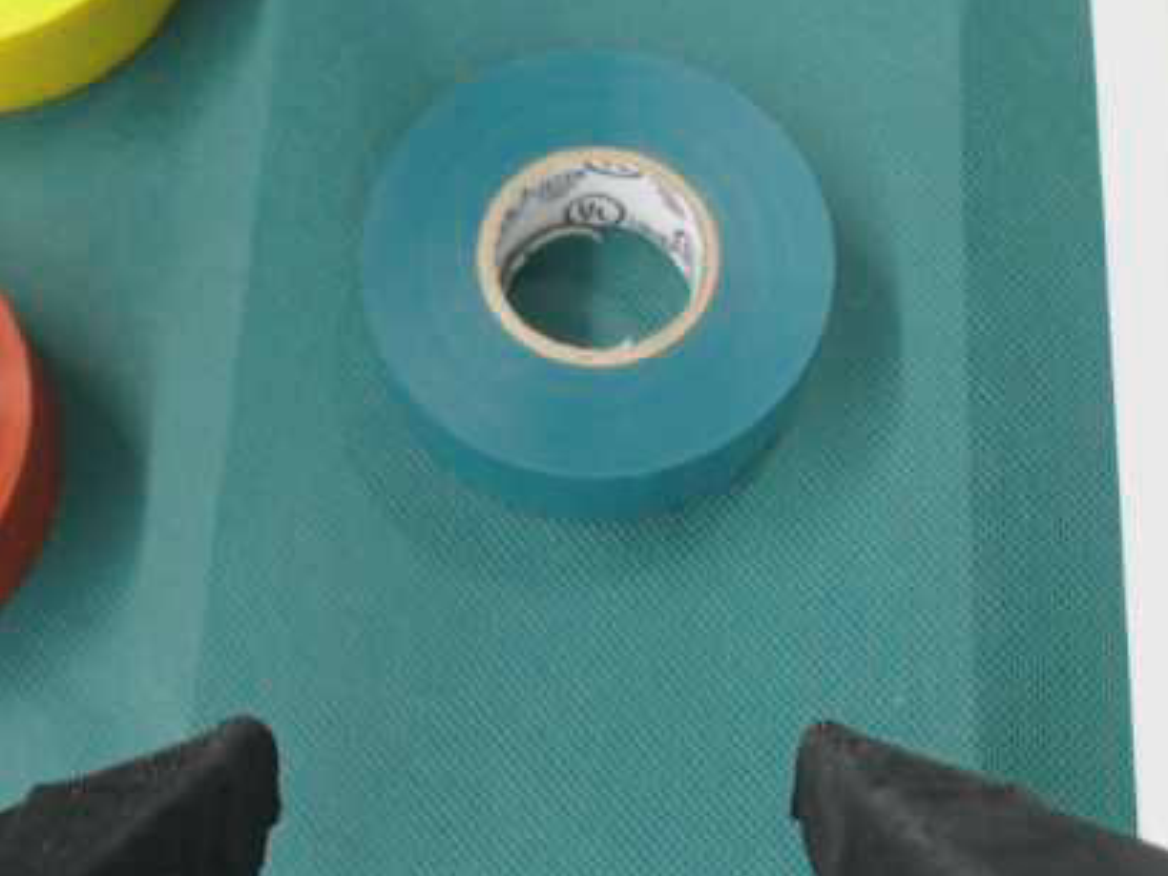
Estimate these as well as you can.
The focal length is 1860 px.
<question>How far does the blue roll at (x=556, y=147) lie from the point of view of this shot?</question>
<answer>28.7 centimetres.</answer>
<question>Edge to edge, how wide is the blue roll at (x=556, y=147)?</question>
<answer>7.0 centimetres.</answer>
